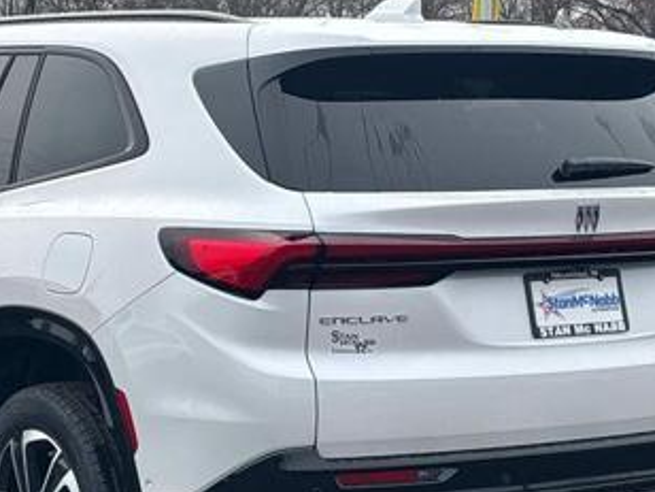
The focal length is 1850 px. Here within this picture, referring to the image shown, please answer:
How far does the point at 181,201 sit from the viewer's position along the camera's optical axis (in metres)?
4.56

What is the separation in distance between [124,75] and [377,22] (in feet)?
2.28

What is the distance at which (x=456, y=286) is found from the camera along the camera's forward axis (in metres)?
4.51

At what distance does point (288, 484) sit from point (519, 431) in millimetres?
614

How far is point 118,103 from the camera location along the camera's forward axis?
4.97m

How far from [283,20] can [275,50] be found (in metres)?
0.32

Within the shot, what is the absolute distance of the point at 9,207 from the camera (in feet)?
16.8

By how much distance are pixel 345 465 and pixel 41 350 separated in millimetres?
1107

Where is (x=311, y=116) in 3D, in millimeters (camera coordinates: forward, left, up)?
(4597, 40, 322)

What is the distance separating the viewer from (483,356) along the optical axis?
4.53 m

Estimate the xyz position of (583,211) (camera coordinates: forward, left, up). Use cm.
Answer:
(470, -64, 9)

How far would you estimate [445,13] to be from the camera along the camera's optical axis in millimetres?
74932

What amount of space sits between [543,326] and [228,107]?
3.14 ft

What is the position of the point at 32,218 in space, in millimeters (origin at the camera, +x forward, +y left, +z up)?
(5002, 803, 76)

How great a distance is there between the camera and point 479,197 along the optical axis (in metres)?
4.55

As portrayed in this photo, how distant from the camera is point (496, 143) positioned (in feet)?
15.6

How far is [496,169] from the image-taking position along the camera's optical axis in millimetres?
4677

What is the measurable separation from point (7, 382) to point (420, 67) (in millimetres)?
1511
